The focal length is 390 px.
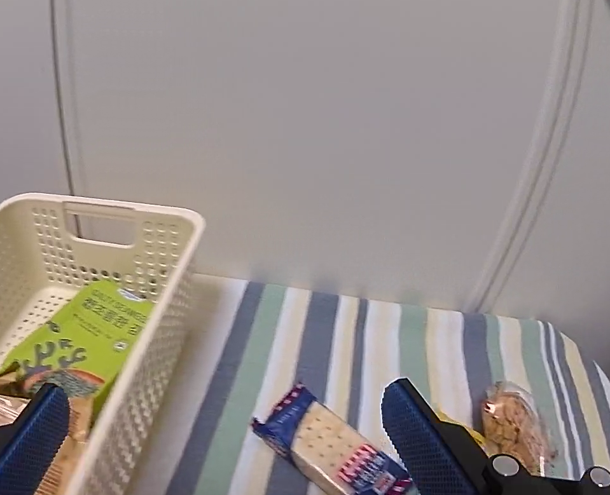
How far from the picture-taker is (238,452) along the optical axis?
0.813ft

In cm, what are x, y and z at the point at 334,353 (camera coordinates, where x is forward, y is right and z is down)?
(34.2, 2.8, 9.3)

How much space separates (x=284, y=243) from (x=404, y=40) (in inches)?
8.35

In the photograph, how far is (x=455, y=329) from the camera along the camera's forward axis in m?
0.384

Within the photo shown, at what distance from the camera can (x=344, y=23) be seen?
263 millimetres

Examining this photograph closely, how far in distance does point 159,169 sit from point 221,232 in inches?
3.30

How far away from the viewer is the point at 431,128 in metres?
0.306

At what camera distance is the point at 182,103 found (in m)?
0.299

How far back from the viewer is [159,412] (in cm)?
26.0

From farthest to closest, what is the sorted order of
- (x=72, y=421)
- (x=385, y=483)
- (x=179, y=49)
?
(x=179, y=49) > (x=385, y=483) > (x=72, y=421)

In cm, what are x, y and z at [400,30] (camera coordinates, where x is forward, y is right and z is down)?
(26.3, 8.0, -16.4)

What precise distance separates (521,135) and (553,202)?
0.267 feet

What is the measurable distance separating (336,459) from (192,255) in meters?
0.170

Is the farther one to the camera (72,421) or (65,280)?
(65,280)

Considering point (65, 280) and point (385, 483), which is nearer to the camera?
point (385, 483)

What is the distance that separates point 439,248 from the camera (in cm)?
37.0

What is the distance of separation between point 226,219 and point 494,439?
0.308 metres

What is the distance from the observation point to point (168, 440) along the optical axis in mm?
243

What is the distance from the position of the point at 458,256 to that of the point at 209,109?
269mm

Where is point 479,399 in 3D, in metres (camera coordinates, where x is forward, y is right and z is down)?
(0.320, 0.167, 0.134)

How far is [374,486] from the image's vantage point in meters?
0.222

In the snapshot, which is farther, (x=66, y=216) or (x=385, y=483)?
(x=66, y=216)

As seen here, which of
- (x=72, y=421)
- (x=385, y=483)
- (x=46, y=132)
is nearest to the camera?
(x=72, y=421)
